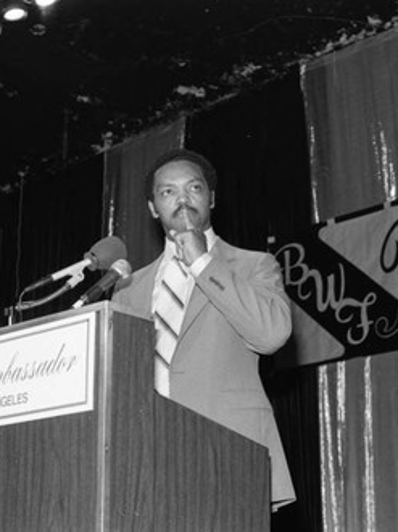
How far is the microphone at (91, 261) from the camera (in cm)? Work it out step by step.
Opposite edges: (24, 292), (119, 237)
Real size across the view ~ 25.1 cm
Size in pixels = sqrt((119 - 24)**2 + (292 - 237)**2) = 110 px
Focal length ~ 1110 px
Distance from the camera = focal length * real size / size in pixels = 1110 * 25.1 / 110 = 253.3 cm
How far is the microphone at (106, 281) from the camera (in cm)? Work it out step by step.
Opposite edges: (75, 309), (125, 259)
Real size across the view ~ 15.2 cm
Size in pixels = sqrt((125 - 75)**2 + (309 - 259)**2) = 71 px
Distance from the camera = focal length * real size / size in pixels = 1110 * 15.2 / 71 = 237.6 cm
